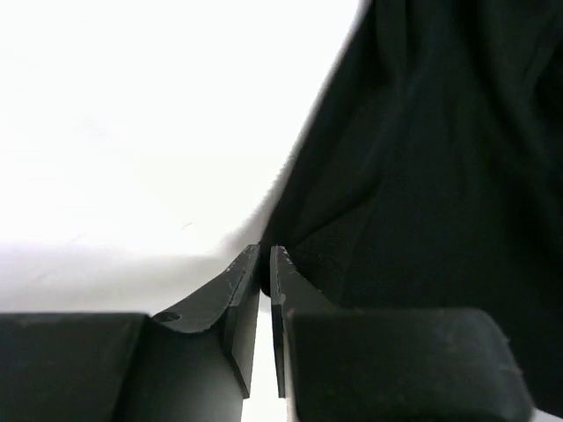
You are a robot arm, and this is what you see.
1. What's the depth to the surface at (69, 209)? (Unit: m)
It's about 0.175 m away.
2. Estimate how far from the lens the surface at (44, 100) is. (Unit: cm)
17.4 cm or so.
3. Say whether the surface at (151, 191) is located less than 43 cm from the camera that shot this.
Yes
